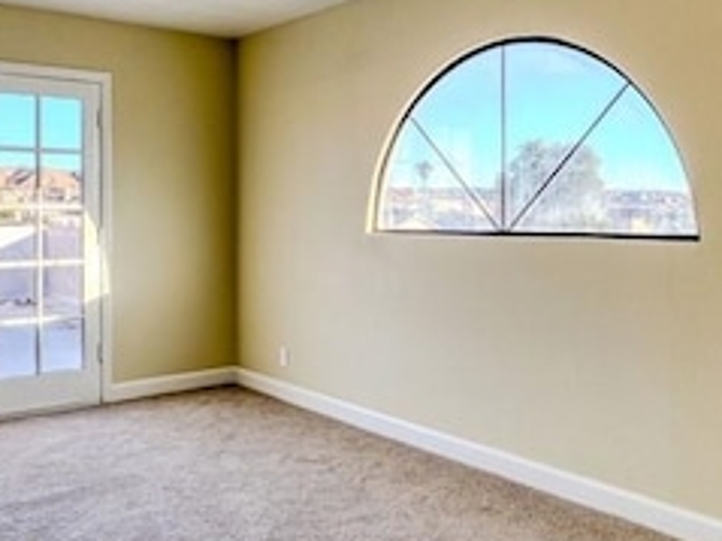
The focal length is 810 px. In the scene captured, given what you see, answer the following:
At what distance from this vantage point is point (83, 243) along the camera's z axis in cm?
497

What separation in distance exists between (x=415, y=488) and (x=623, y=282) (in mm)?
1276

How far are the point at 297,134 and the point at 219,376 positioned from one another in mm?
1802

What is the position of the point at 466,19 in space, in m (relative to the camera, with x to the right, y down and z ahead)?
(0.50, -1.23, 3.94)

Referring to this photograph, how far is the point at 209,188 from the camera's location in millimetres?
5528

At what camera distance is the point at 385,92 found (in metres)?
4.43

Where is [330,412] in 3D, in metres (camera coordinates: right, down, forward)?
(-0.21, 0.83, 4.90)

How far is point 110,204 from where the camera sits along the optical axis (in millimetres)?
5053

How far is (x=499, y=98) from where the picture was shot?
3.88 meters

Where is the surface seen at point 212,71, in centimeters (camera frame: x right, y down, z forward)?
(-105, -139, 546)

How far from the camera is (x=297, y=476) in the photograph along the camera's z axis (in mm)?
3830

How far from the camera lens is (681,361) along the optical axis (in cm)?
319

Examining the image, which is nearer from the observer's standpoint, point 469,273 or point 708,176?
point 708,176

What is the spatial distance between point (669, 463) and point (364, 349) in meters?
1.84

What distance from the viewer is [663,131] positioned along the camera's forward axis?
3229mm

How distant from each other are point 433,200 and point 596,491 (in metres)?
1.60

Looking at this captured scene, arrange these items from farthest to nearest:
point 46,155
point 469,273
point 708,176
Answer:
point 46,155
point 469,273
point 708,176

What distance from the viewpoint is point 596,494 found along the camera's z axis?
351cm

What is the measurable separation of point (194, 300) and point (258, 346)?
0.53 metres

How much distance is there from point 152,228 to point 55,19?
1444mm

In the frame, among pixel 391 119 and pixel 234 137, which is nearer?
pixel 391 119

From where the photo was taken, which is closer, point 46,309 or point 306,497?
point 306,497

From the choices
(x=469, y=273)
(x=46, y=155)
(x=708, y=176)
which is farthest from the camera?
(x=46, y=155)
